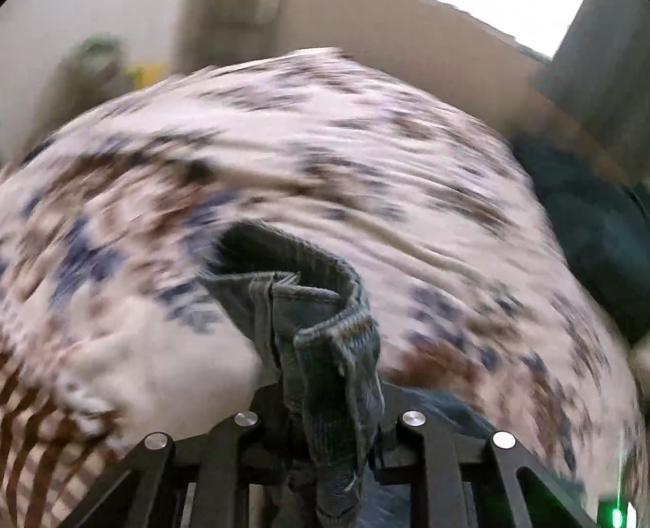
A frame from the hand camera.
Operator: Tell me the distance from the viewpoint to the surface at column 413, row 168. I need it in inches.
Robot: 25.7 inches
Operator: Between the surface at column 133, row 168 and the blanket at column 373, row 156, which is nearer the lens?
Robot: the surface at column 133, row 168
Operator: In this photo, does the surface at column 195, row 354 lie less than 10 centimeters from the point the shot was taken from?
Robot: no
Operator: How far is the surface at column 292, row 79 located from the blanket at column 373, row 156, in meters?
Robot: 0.507 meters
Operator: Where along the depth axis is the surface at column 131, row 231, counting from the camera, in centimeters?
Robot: 33.3 centimeters
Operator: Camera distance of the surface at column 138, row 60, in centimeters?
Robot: 121.6 centimeters
